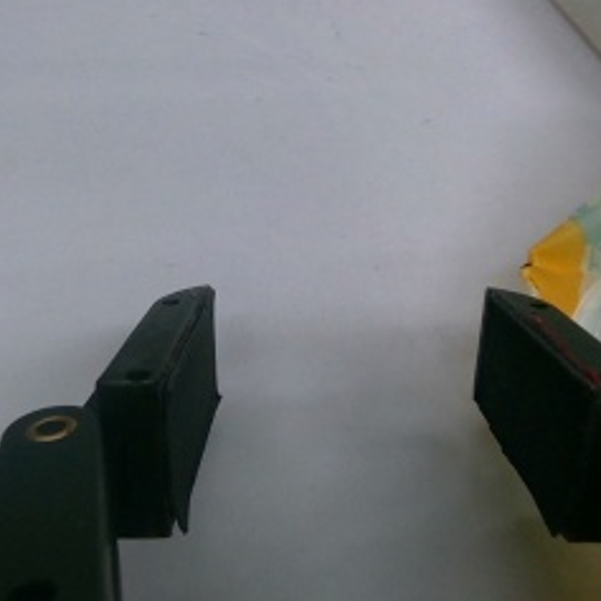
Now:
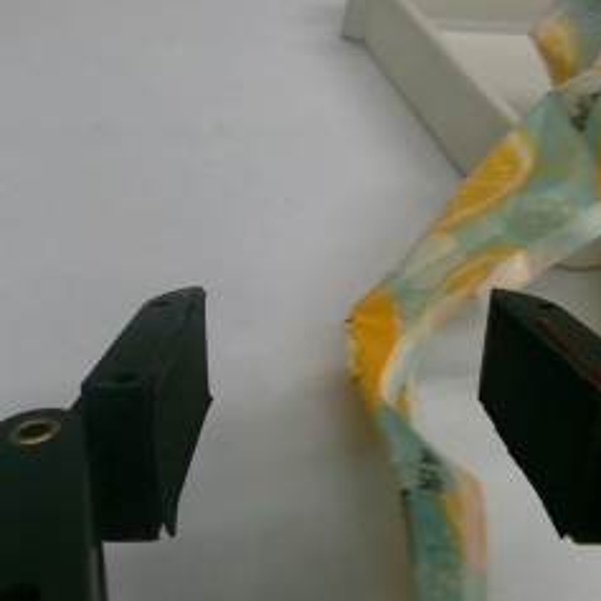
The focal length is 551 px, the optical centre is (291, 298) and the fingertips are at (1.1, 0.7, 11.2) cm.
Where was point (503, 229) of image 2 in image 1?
out of view
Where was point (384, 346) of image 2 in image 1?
[567, 299]
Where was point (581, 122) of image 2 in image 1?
out of view
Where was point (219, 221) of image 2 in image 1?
[342, 145]
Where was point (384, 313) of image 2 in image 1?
[570, 258]
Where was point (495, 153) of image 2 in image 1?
out of view
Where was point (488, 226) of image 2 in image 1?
out of view
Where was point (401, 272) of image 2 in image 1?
out of view
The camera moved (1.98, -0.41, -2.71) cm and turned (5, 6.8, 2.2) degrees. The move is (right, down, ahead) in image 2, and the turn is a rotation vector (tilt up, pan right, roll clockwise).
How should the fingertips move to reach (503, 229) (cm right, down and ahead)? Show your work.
In image 1: out of view, so can't triangulate
Estimated depth ~ 14.6 cm
Right of the camera = (x - centre x) * depth / focal length = (503 - 291) * 14.6 / 551 = 5.6 cm
Down from the camera = (y - centre y) * depth / focal length = (229 - 298) * 14.6 / 551 = -1.8 cm
From the fingertips = (right, down, depth) - fingertips = (5.6, -1.8, 14.6) - (1.1, 0.7, 11.2) = (4.5, -2.5, 3.4) cm
Between the fingers? no
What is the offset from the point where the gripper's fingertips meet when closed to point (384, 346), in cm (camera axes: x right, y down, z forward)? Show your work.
In image 1: (567, 299)
Lens distortion: small
Corrected for the turn = (567, 299) rotated by (-5, -6.8, -2.2) degrees = (491, 337)
Shift in x = 491 - 384 = 107 px
Pixels from centre = 491 - 291 = 200 px
Depth = (focal length * move right - pixels from centre * move ahead) / shift = (551 * 1.98 - 200 * (-2.71)) / 107 = (1090.98 - (-542)) / 107 = 1632.98 / 107 = 15.3 cm
Right of the camera = (x - centre x) * depth / focal length = (384 - 291) * 15.3 / 551 = 2.6 cm
Down from the camera = (y - centre y) * depth / focal length = (346 - 298) * 15.3 / 551 = 1.3 cm
From the fingertips = (right, down, depth) - fingertips = (2.6, 1.3, 15.3) - (1.1, 0.7, 11.2) = (1.5, 0.6, 4.1) cm
Between the fingers? no
